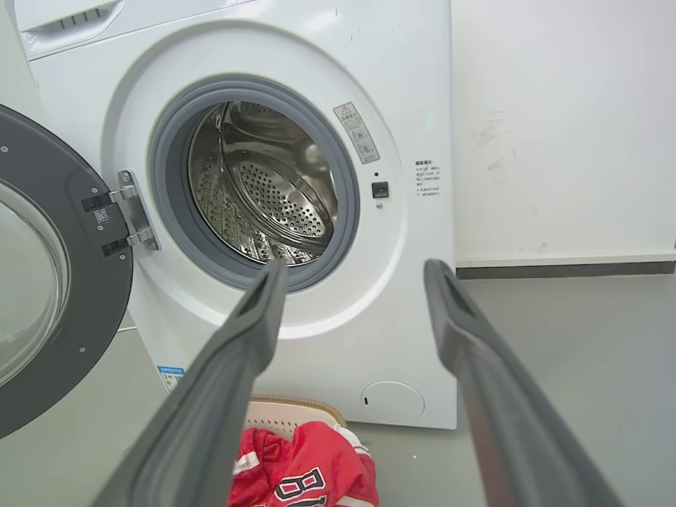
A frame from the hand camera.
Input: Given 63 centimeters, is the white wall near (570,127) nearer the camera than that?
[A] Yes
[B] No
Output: [B]
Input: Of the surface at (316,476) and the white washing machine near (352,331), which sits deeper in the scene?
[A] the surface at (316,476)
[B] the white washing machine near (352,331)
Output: [B]
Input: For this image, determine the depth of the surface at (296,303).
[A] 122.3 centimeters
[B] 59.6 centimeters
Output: [B]
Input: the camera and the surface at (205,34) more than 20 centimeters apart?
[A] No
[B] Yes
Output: [B]
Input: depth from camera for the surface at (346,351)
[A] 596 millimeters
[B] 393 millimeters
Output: [A]
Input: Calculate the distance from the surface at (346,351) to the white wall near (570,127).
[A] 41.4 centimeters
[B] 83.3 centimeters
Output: [B]
